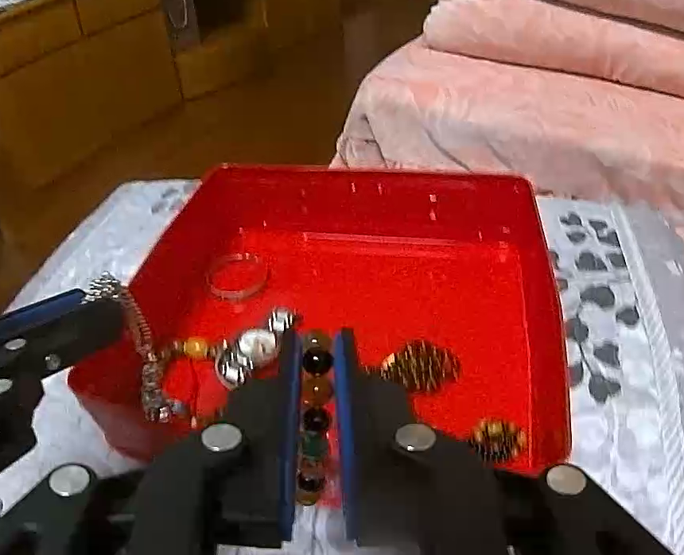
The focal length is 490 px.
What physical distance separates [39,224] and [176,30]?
95.1cm

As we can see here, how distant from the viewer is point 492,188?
341mm

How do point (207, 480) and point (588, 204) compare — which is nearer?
point (207, 480)

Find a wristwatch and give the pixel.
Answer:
(257, 345)

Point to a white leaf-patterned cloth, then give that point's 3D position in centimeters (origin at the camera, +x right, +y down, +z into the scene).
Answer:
[619, 341], at (18.8, 4.7, 29.3)

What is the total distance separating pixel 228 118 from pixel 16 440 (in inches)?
72.16

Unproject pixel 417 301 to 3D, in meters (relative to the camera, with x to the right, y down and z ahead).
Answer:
(0.053, 0.018, 0.345)

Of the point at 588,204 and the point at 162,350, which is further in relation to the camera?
the point at 588,204

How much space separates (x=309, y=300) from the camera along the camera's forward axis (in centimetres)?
35.3

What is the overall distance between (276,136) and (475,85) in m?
0.993

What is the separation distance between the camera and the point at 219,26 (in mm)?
2052

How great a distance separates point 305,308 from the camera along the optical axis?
347 mm

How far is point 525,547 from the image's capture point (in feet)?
0.230

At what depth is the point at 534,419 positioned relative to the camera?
25.9 cm

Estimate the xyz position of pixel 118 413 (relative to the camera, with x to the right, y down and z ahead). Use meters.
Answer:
(-0.107, 0.069, 0.215)

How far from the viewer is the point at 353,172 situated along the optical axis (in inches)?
13.97

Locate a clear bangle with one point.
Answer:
(239, 275)

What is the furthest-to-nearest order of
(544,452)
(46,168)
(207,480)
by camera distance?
(46,168) → (544,452) → (207,480)

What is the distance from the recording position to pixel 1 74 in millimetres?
1132

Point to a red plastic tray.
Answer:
(372, 190)

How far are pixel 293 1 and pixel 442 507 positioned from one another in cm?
257.0
